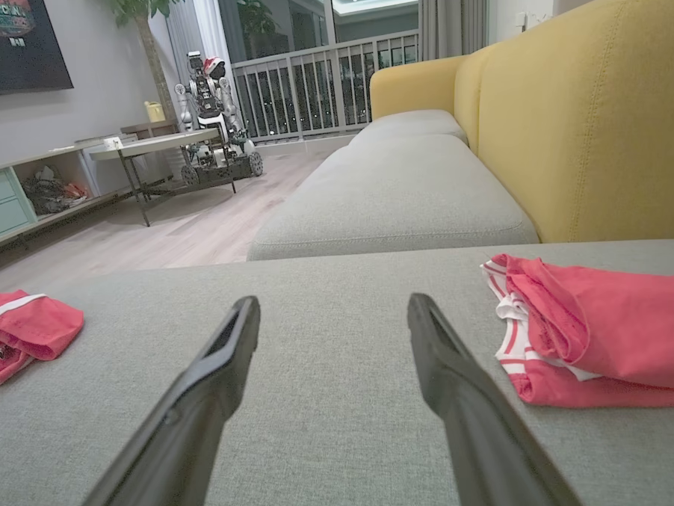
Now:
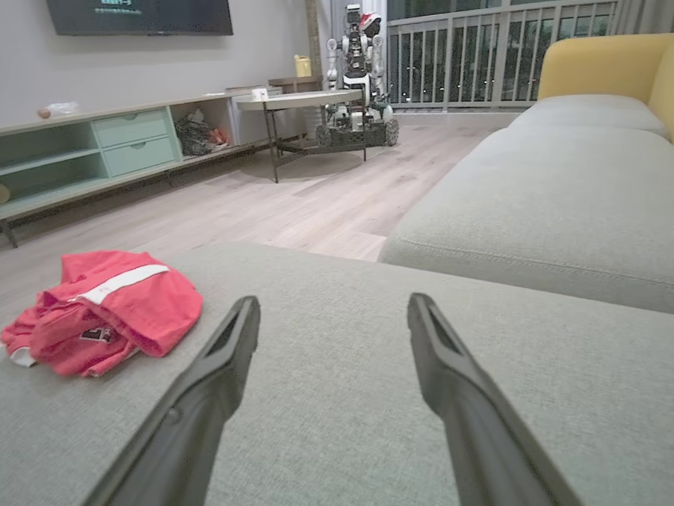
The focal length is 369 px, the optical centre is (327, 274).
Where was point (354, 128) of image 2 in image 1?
[219, 164]
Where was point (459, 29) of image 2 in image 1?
[297, 67]
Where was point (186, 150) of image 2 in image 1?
[40, 209]
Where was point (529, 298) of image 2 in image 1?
[339, 257]
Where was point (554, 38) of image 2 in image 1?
[377, 68]
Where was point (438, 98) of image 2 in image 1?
[292, 128]
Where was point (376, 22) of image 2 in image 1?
[221, 65]
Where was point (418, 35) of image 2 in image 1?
[263, 74]
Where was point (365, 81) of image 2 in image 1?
[219, 120]
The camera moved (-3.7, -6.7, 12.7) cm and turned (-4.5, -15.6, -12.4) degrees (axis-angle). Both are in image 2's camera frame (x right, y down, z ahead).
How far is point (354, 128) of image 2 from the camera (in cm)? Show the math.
Same point in image 1: (219, 164)
Lens distortion: small
With the camera's turn undone = (219, 164) rotated by (4.5, 15.6, 12.4) degrees = (349, 126)
Parallax in x = 349 − 354 = -5 px, too small to triangulate
Depth by eye ≈ 302.5 cm
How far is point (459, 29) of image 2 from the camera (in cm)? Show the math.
Same point in image 1: (297, 67)
Lens distortion: small
With the camera's turn undone = (297, 67) rotated by (4.5, 15.6, 12.4) degrees = (452, 29)
Parallax in x = 452 − 459 = -7 px, too small to triangulate
Depth by eye ≈ 347.9 cm
